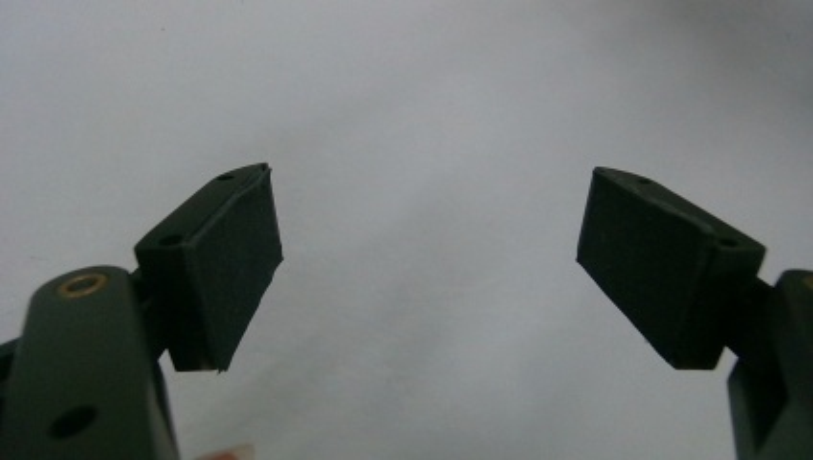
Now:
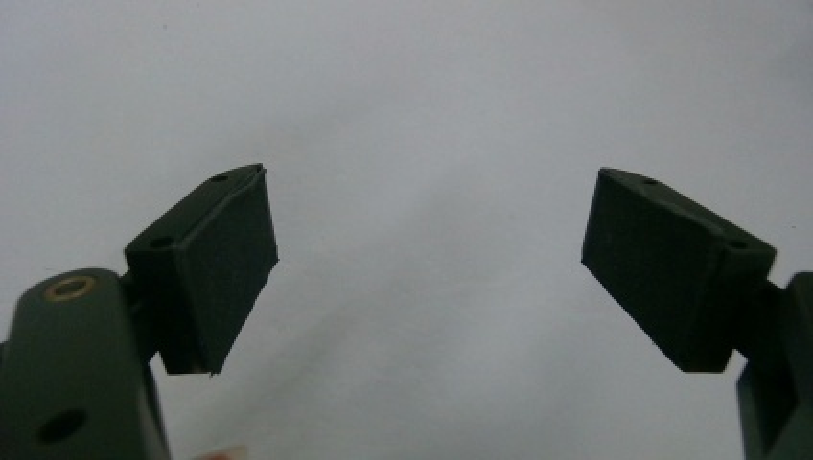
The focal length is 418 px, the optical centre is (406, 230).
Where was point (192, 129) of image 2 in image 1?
[187, 131]
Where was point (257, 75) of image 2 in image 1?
[253, 79]
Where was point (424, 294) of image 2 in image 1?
[416, 294]
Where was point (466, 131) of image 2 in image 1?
[459, 134]
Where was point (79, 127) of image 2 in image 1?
[75, 129]
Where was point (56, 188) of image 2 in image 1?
[51, 189]
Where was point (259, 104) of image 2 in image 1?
[254, 107]
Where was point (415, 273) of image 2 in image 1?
[407, 273]
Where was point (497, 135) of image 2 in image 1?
[489, 138]
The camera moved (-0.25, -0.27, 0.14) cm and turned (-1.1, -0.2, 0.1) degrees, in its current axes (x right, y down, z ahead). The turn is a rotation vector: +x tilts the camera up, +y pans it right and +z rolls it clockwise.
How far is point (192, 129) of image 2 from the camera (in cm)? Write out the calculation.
Same point in image 1: (187, 131)
Lens distortion: small
With the camera's turn undone = (187, 131) rotated by (1.1, 0.2, -0.1) degrees = (188, 123)
Shift in y = 123 - 129 = -6 px, too small to triangulate
Depth ≈ 17.9 cm
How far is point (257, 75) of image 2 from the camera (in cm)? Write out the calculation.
Same point in image 1: (253, 79)
Lens distortion: small
With the camera's turn undone = (253, 79) rotated by (1.1, 0.2, -0.1) degrees = (253, 70)
Shift in y = 70 - 75 = -5 px, too small to triangulate
Depth ≈ 19.6 cm
